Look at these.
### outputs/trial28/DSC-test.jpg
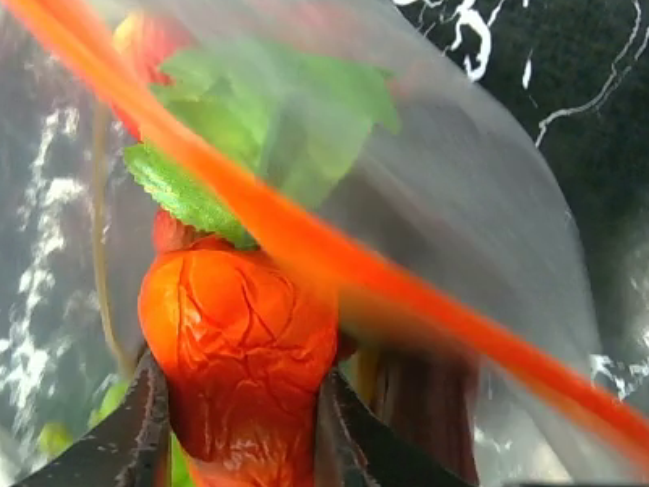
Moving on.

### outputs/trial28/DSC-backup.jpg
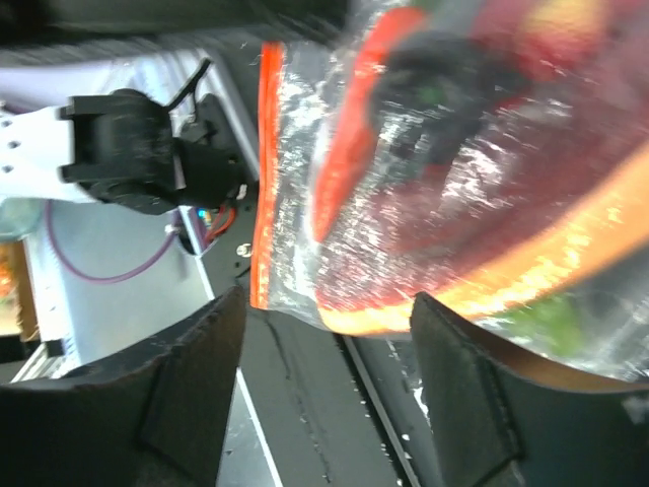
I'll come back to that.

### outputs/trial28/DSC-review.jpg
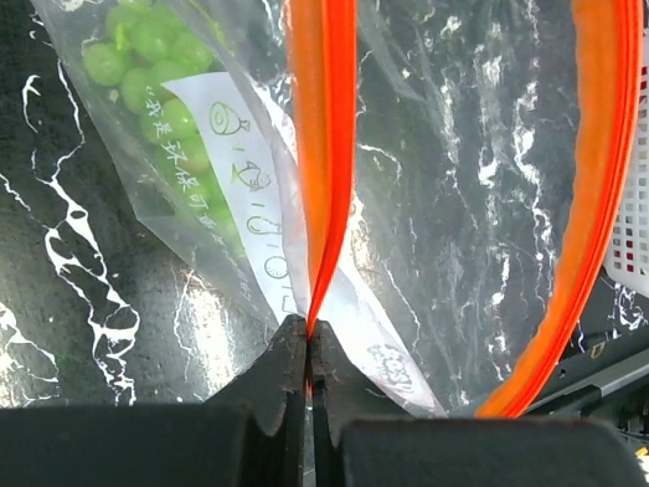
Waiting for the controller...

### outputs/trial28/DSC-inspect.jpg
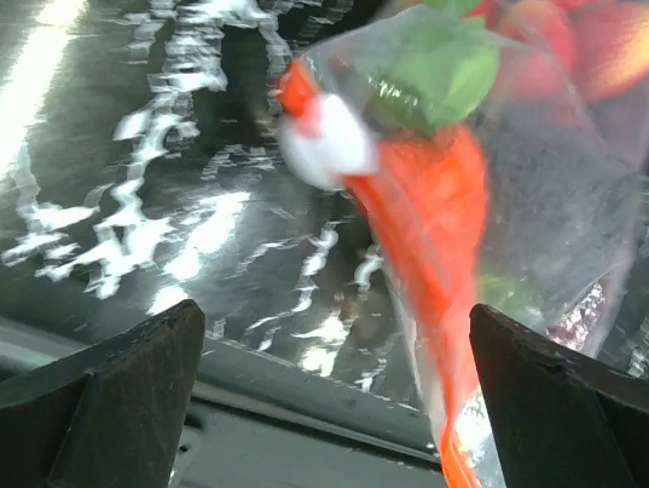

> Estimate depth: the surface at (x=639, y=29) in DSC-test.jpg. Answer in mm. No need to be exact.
247
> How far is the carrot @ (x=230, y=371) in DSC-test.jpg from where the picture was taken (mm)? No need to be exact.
121
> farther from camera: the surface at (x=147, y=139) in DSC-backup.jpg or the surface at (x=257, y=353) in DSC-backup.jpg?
surface at (x=257, y=353) in DSC-backup.jpg
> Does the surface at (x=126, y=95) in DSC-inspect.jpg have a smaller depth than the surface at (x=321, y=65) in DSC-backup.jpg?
yes
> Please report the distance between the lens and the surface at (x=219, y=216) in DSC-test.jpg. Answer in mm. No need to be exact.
129
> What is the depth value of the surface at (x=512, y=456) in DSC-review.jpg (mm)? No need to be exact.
33
